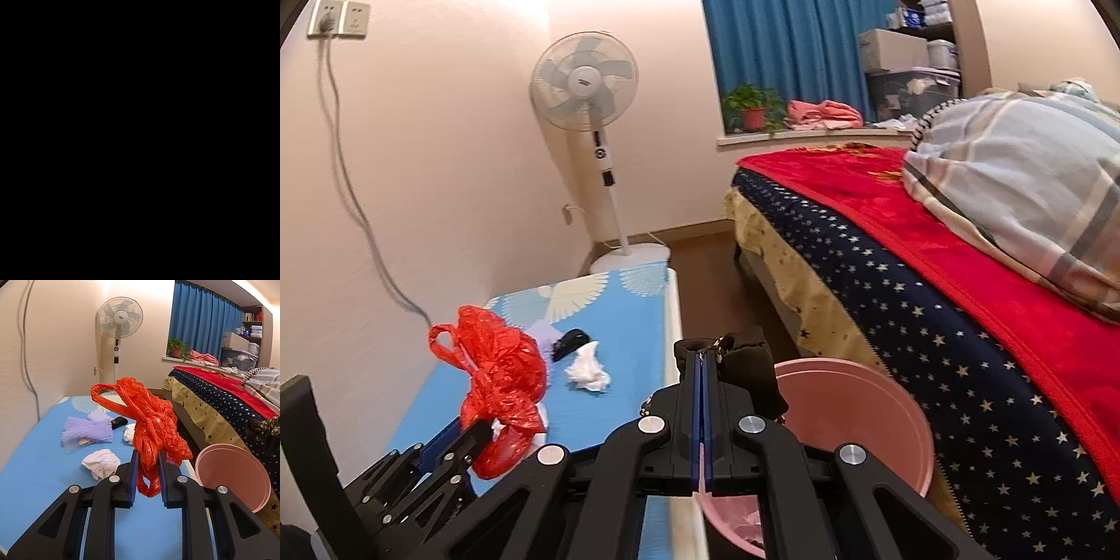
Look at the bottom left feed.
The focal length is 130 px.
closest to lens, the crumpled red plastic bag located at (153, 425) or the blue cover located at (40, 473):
crumpled red plastic bag
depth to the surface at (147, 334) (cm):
130.6
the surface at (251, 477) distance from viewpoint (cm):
28.2
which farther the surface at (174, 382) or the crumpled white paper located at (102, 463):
surface at (174, 382)
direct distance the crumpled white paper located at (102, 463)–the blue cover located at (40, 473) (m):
0.158
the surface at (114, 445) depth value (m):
0.338
